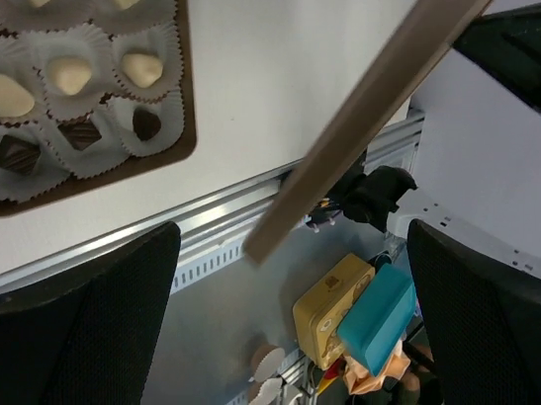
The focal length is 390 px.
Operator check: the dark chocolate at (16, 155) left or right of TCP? Left.
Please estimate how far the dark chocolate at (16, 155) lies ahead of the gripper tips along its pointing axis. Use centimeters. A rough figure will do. About 13 cm.
